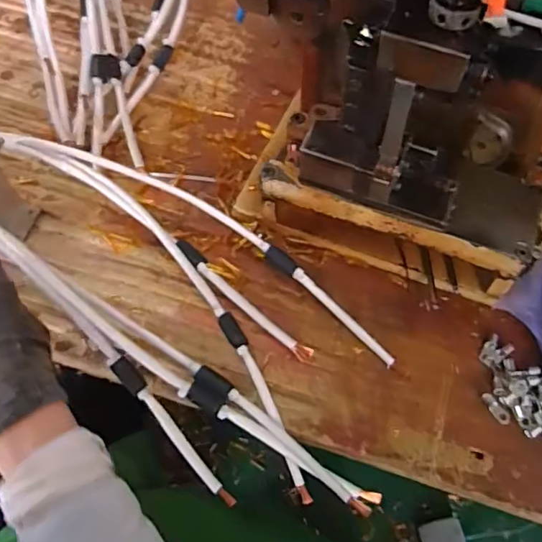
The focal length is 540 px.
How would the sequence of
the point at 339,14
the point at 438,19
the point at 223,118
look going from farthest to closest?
the point at 223,118 > the point at 339,14 > the point at 438,19

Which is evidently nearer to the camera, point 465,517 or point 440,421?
point 440,421

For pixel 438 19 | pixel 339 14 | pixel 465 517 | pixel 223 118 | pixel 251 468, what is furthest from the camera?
pixel 251 468

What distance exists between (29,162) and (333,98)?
33.9 centimetres

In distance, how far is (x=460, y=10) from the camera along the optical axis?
12.25 inches

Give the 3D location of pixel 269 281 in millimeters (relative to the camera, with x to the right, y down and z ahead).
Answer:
(-1, 10, 519)

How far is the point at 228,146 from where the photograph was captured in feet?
1.98

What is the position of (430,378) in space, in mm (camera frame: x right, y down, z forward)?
(141, 95, 468)

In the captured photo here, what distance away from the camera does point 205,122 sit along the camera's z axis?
0.62m

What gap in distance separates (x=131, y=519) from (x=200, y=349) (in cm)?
16.5

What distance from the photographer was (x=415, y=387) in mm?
466

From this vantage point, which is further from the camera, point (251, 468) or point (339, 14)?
point (251, 468)

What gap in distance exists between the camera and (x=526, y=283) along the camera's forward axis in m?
0.49

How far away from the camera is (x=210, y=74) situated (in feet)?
2.18

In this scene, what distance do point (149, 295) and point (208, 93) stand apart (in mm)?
269

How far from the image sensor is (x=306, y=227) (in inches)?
20.90

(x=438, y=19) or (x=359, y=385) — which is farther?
(x=359, y=385)

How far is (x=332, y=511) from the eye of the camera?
103.7 centimetres

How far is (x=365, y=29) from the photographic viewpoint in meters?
0.35

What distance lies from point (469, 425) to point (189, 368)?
9.44 inches

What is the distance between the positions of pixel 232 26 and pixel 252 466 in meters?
0.83

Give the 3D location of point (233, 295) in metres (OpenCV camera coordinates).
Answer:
(-0.033, 0.023, 0.490)

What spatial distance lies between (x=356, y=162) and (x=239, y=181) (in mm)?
174
